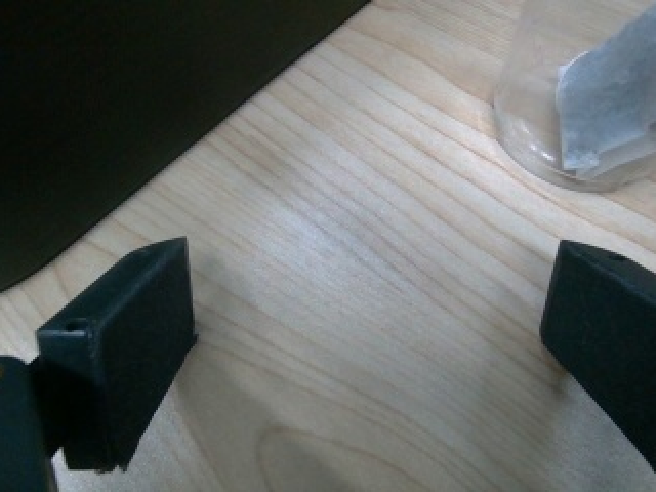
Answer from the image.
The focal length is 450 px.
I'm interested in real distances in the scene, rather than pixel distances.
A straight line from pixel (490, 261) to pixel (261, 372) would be 0.061 meters long.
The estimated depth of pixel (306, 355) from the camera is 0.099 meters.
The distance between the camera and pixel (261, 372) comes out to 0.097 meters.
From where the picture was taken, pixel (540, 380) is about 0.097 meters away.
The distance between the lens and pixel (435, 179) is 0.121 meters.
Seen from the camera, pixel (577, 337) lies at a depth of 0.080 meters.
